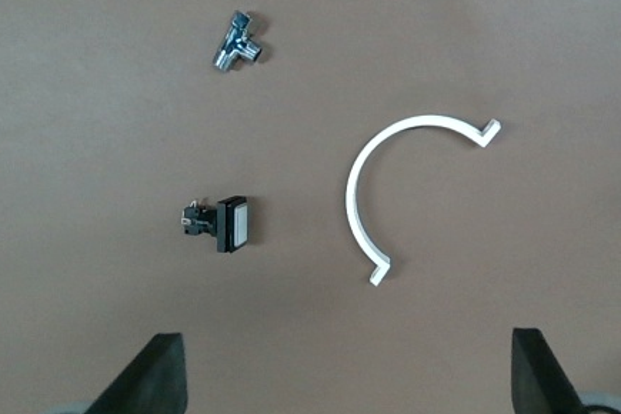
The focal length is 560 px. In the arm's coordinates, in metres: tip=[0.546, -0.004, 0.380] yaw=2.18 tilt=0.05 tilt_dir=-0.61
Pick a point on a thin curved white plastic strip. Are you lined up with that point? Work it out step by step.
Thin curved white plastic strip: pixel (481, 137)
Going straight down, the gripper lands at: (395, 154)
Offset right in the picture ≈ 0.082 m
Offset up in the picture ≈ 0.017 m
Picture right, in the arm's axes = (cos(yaw), sin(yaw)) = (cos(2.18), sin(2.18)) = (-0.572, 0.820)
Picture up, in the arm's axes = (-sin(yaw), cos(yaw)) = (-0.820, -0.572)
Move = offset right × picture right + offset up × picture up = 0.082 × (-0.572, 0.820) + 0.017 × (-0.820, -0.572) = (-0.061, 0.058) m
Goal = tip + move = (0.546, -0.004) + (-0.061, 0.058) = (0.485, 0.054) m
Length of the move = √((-0.061)² + 0.058²) = 0.084 m
Lined up (within 0.02 m)? 0.084 ≥ 0.02, so no
